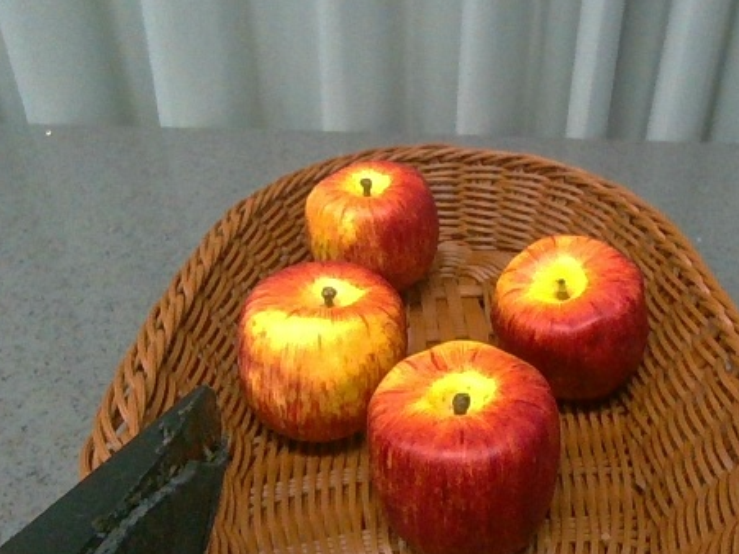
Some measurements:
1. What distance separates the point at (731, 522) from the point at (190, 7)? Report lengths in millimetres.
595
2. how far apart the point at (661, 90) and the point at (572, 417)
Report lengths in millimetres.
439
3. Find the depth of the point at (661, 90). Report lengths in millimetres.
601
